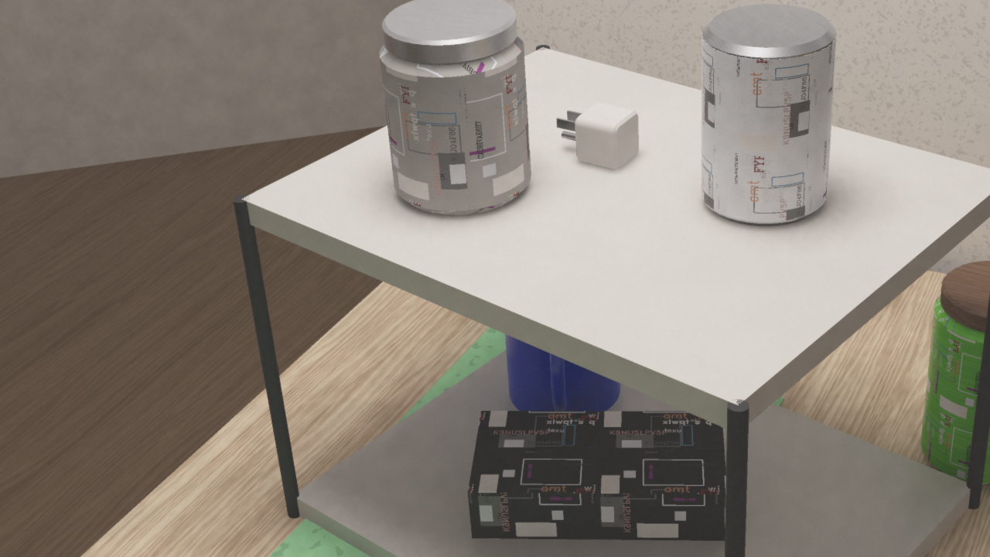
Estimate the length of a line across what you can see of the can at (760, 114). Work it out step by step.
Physical span: about 7.2 cm
Endpoints: (701, 111), (831, 118)
Span in the image = sqrt((831 - 701)^2 + (118 - 111)^2) = 130 px
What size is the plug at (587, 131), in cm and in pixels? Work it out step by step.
Physical span: about 5.3 cm
Endpoints: (557, 125), (638, 142)
Span in the image = sqrt((638 - 557)^2 + (142 - 125)^2) = 83 px
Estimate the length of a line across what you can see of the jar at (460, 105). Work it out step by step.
Physical span: about 8.3 cm
Endpoints: (386, 110), (526, 102)
Span in the image = sqrt((526 - 386)^2 + (110 - 102)^2) = 140 px
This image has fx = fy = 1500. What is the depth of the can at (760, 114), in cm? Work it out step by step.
Depth = focal length * physical span / span in the image = 1500 * 7.2 / 130 = 83.1 cm
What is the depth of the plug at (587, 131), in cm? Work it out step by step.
Depth = focal length * physical span / span in the image = 1500 * 5.3 / 83 = 95.8 cm
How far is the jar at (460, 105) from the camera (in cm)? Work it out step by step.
Depth = focal length * physical span / span in the image = 1500 * 8.3 / 140 = 88.9 cm
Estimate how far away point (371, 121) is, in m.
3.678
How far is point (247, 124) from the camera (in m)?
3.624
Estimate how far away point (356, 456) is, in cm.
109.0
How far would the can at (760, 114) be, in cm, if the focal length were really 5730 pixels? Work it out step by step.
Depth = focal length * physical span / span in the image = 5730 * 7.2 / 130 = 317.4 cm
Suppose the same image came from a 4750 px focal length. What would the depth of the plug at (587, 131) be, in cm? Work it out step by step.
Depth = focal length * physical span / span in the image = 4750 * 5.3 / 83 = 303.3 cm
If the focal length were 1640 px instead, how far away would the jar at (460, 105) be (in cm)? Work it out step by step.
Depth = focal length * physical span / span in the image = 1640 * 8.3 / 140 = 97.2 cm
